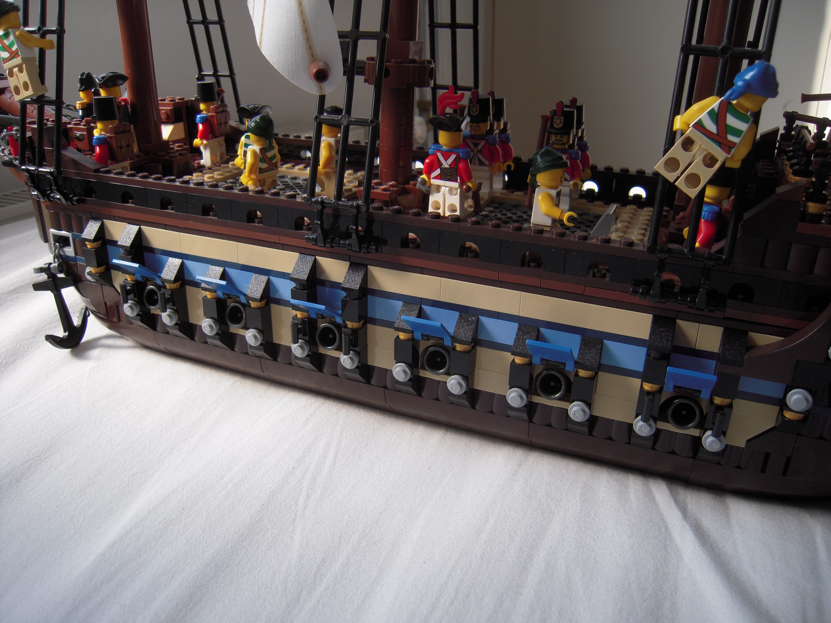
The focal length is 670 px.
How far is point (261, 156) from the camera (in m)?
0.310
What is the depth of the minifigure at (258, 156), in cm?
31.8
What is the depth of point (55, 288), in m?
0.343
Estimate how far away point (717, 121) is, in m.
0.197
